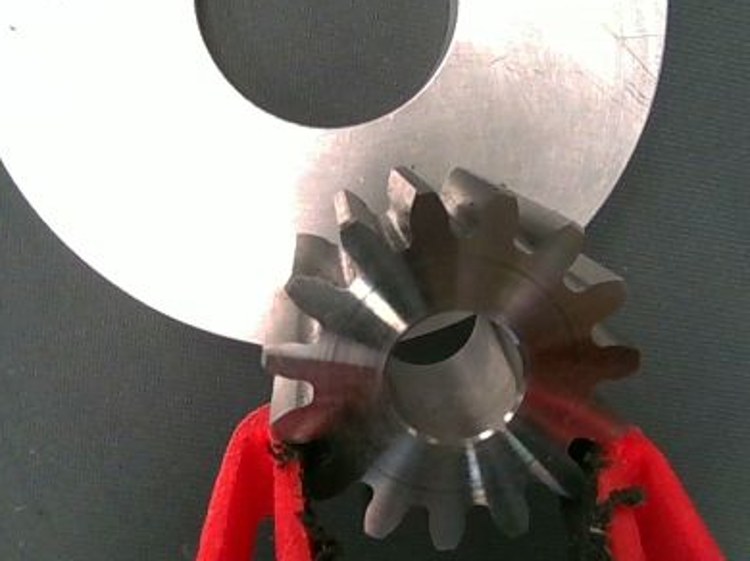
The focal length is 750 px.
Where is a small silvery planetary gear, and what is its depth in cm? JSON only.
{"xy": [447, 425], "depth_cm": 8.7}
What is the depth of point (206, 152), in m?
0.140
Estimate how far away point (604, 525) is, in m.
0.075
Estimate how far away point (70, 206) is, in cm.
13.8
